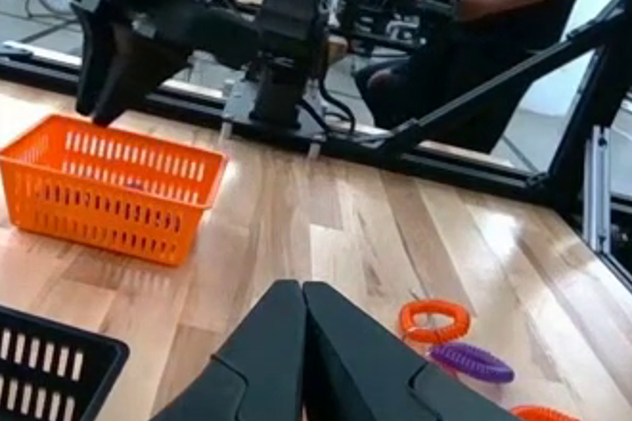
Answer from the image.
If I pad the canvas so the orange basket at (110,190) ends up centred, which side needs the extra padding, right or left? left
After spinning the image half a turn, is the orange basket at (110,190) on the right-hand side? yes
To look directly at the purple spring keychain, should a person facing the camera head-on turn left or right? left
